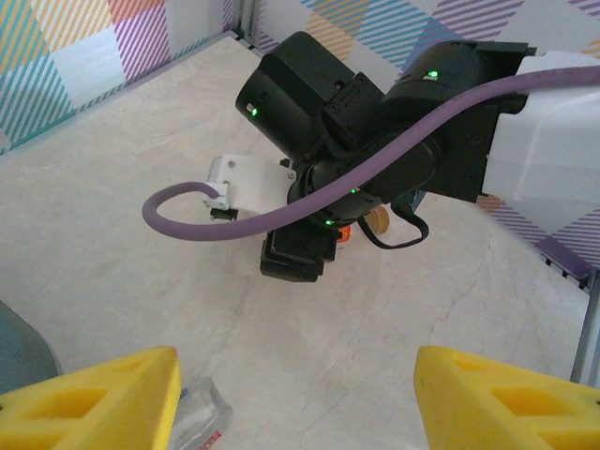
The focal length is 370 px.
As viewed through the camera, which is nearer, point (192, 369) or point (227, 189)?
point (227, 189)

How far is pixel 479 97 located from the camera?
0.16 metres

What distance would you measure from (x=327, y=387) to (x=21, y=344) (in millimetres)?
282

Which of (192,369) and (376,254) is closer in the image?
(192,369)

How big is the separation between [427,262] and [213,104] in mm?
382

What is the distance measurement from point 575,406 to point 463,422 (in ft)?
0.06

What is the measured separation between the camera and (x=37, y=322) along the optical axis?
36.0cm

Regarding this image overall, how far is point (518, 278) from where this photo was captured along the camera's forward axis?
52.2 centimetres

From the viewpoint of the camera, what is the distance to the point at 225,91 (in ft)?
1.85

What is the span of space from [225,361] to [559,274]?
498 mm

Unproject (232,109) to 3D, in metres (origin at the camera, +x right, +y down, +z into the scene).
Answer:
(-0.094, -0.175, 0.550)

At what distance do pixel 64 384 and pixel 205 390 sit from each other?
0.30 m

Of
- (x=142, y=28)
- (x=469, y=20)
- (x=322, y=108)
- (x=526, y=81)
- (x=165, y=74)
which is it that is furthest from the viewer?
(x=165, y=74)

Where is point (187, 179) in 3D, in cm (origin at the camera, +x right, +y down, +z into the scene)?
(-13.8, -6.0, 47.6)

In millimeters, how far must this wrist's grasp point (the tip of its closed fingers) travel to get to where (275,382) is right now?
318

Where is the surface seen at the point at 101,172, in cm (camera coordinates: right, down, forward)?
(-23.8, -6.6, 45.2)

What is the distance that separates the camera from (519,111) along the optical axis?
0.524ft

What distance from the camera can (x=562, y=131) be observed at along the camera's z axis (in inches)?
6.08

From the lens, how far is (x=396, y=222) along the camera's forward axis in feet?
1.71

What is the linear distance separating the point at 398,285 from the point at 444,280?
70mm

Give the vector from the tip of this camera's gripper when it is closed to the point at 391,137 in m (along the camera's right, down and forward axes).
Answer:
(0.048, -0.080, 0.092)

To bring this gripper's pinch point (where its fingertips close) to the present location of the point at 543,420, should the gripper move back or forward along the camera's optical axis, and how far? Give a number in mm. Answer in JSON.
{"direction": "back", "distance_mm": 35}

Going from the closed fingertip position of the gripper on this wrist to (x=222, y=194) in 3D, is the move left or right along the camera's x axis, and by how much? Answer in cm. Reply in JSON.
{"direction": "left", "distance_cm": 5.9}

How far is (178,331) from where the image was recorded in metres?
0.39

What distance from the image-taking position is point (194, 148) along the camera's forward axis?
0.50 metres

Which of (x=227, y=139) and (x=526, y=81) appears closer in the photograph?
(x=526, y=81)

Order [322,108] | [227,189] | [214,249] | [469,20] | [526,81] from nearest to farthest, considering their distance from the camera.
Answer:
[526,81] < [322,108] < [227,189] < [214,249] < [469,20]
